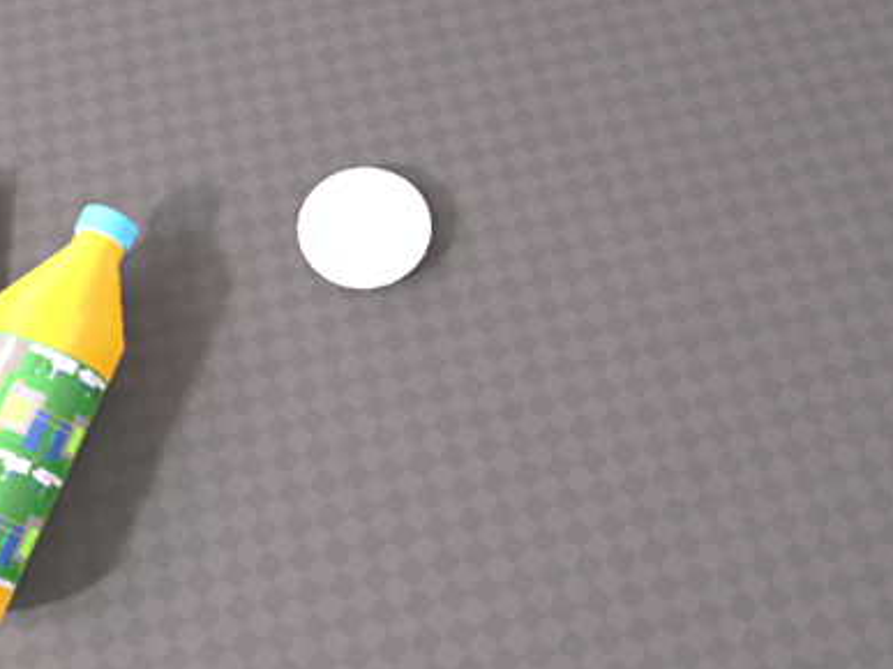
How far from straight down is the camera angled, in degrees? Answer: ~21 degrees
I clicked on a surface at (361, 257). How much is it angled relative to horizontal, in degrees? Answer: ~0 degrees
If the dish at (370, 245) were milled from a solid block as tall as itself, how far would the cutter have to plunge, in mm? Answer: ~11mm
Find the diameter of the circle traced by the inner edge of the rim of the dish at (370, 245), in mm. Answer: ~70mm
